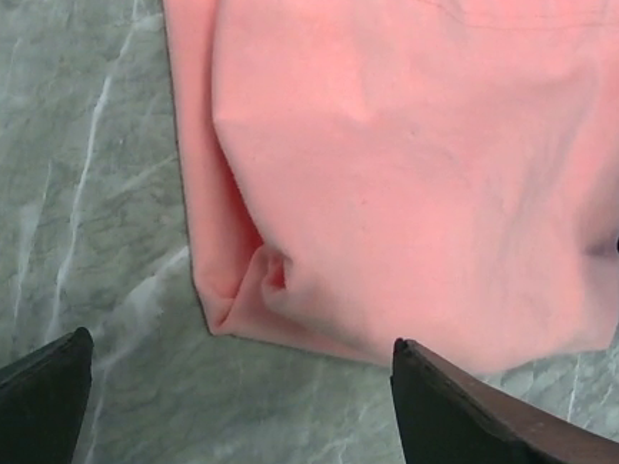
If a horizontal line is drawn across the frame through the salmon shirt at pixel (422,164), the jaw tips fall below it.
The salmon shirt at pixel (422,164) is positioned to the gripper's right.
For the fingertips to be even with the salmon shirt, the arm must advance 0.090 metres.
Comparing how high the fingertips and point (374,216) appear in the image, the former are lower.
